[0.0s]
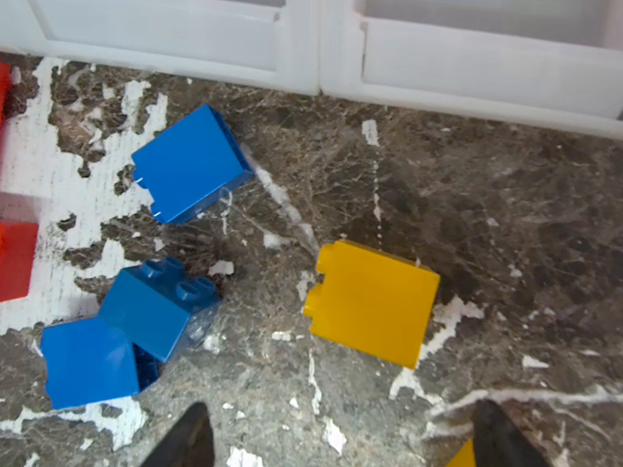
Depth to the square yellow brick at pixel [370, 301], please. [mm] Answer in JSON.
{"result_mm": 147}

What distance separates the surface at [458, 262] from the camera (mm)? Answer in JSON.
{"result_mm": 172}

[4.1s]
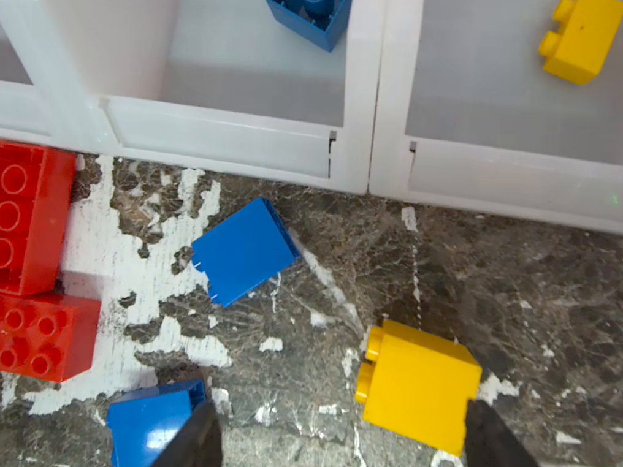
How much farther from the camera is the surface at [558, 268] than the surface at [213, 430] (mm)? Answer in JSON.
{"result_mm": 86}

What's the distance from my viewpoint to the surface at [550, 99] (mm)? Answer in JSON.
{"result_mm": 177}

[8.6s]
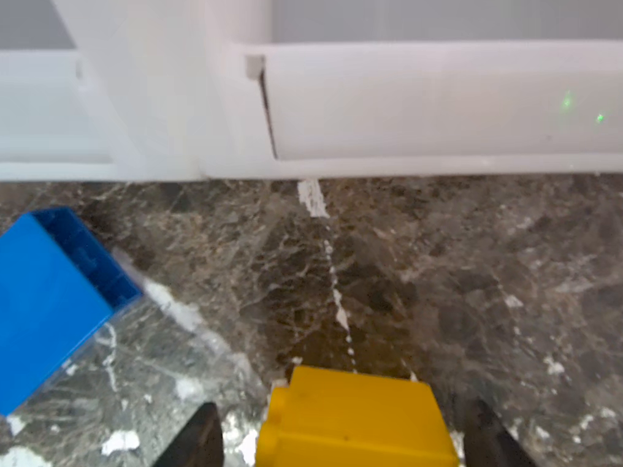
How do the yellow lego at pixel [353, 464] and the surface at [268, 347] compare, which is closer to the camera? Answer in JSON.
{"result": "yellow lego at pixel [353, 464]"}

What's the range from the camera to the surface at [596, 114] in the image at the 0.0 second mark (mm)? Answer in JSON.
{"result_mm": 130}

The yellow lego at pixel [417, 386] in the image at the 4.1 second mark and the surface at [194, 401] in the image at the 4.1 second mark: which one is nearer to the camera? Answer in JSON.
{"result": "yellow lego at pixel [417, 386] in the image at the 4.1 second mark"}

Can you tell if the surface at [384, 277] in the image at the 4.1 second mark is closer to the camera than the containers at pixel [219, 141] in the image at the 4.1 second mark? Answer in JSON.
{"result": false}

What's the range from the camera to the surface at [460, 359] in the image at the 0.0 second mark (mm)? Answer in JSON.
{"result_mm": 173}

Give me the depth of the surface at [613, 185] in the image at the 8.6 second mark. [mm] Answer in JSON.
{"result_mm": 108}

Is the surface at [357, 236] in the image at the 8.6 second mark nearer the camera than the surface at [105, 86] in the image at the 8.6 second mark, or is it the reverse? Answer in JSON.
{"result": "surface at [105, 86] in the image at the 8.6 second mark"}

